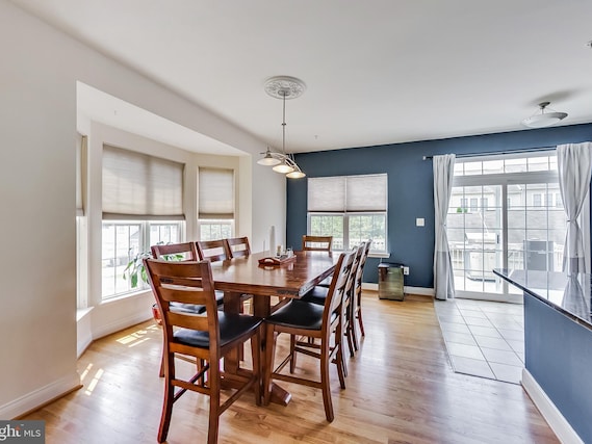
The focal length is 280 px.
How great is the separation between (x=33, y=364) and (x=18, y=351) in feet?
0.45

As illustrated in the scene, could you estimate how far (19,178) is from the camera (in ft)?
5.78

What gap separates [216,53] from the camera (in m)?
2.21

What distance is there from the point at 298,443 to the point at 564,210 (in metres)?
4.46

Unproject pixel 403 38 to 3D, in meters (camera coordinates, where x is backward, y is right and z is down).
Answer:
(-1.99, 0.78, -1.33)

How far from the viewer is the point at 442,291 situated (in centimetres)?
417

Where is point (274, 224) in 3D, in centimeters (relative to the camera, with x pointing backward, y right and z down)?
(-501, -38, 4)

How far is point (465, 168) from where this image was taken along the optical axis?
428 centimetres

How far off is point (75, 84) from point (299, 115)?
2.19 m

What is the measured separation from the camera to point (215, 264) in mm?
2321

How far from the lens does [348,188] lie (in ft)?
16.4

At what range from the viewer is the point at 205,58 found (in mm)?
2280

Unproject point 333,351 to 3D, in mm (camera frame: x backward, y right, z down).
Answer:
(-1928, 264, 904)

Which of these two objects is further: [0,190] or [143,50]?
[143,50]

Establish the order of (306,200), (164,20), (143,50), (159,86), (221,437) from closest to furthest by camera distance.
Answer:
(221,437) → (164,20) → (143,50) → (159,86) → (306,200)

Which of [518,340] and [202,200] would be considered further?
[202,200]

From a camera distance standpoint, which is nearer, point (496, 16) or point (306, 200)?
point (496, 16)

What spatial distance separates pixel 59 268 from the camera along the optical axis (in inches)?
77.3

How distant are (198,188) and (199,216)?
0.41 meters

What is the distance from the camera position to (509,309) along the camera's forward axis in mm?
3741

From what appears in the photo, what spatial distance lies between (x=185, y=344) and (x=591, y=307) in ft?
6.24

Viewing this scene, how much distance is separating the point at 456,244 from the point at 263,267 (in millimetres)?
3562

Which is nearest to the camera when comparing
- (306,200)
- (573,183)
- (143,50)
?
(143,50)
